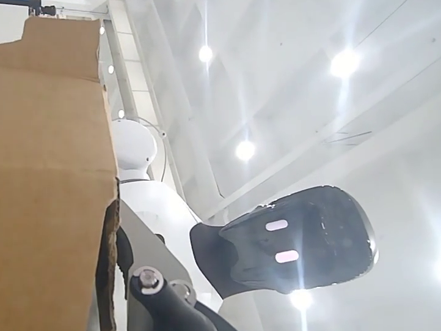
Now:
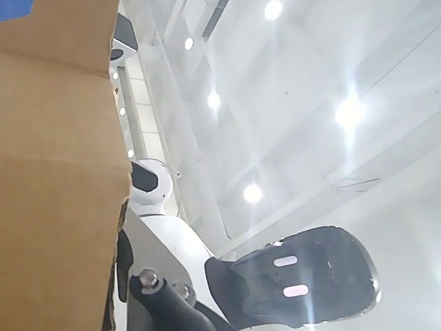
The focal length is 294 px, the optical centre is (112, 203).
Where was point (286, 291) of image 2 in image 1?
[278, 257]
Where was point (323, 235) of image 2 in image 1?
[317, 196]
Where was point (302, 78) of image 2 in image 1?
[296, 27]
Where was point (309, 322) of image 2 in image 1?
[301, 287]
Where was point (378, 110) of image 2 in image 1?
[374, 60]
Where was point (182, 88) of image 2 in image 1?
[172, 42]
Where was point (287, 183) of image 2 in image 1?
[280, 139]
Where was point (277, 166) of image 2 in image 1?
[270, 122]
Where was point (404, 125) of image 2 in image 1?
[400, 75]
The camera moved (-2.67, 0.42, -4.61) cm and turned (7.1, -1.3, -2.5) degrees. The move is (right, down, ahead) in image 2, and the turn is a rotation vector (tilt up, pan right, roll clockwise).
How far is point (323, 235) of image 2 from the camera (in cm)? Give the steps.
In image 1: (317, 196)
Lens distortion: too large to triangulate
Depth: about 48.6 cm
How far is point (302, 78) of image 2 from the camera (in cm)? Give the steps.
In image 1: (296, 27)
Lens distortion: too large to triangulate
Depth: about 377.4 cm
